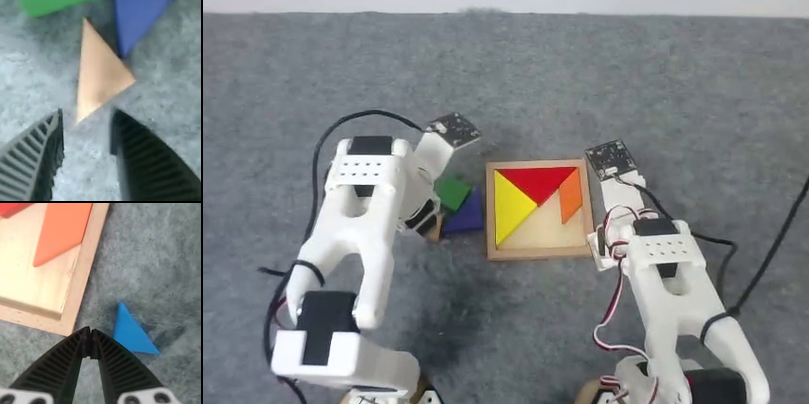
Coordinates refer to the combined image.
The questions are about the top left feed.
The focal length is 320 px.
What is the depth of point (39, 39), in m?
0.142
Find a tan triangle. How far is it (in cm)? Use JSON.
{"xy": [99, 73], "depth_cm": 14.5}
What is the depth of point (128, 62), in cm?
14.7
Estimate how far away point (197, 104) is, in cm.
15.7
